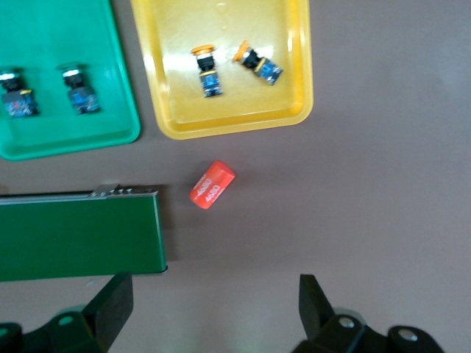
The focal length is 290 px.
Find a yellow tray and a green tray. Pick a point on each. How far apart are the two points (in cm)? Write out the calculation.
Yellow tray: pixel (221, 121), depth ≈ 50.1 cm
Green tray: pixel (65, 132), depth ≈ 50.1 cm
Gap in the image plane ≈ 27.7 cm
Depth gap = 50.1 − 50.1 = 0.0 cm
Straight-line distance = √(gap in the image plane² + depth gap²) = √(27.7² + 0.0²) = 27.7 cm
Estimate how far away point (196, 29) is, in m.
0.460
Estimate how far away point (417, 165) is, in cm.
55.0
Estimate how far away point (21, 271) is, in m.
0.499
